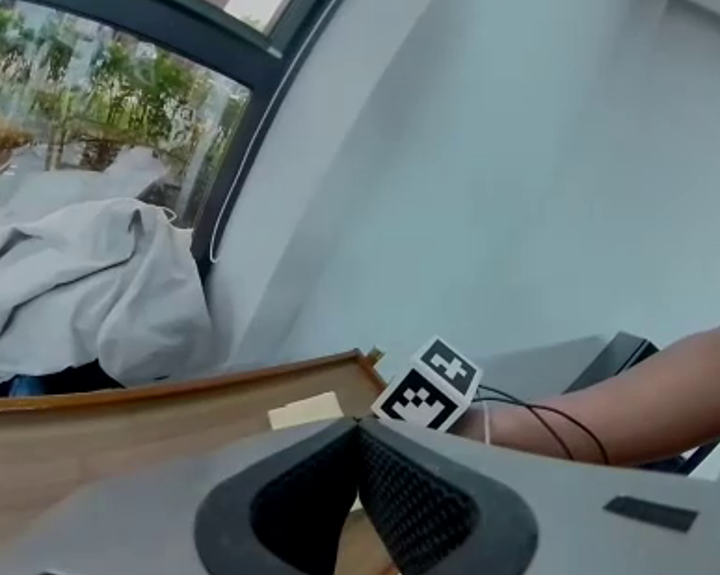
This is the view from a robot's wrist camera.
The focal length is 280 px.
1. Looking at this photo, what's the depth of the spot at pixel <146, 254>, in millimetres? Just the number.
379
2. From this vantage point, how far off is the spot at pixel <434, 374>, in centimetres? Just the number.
23.0
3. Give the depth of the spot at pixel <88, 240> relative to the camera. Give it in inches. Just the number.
15.3
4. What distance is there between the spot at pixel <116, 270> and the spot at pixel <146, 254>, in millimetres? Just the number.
87
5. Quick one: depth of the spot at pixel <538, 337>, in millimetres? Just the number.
1032
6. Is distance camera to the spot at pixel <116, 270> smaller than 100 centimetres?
Yes
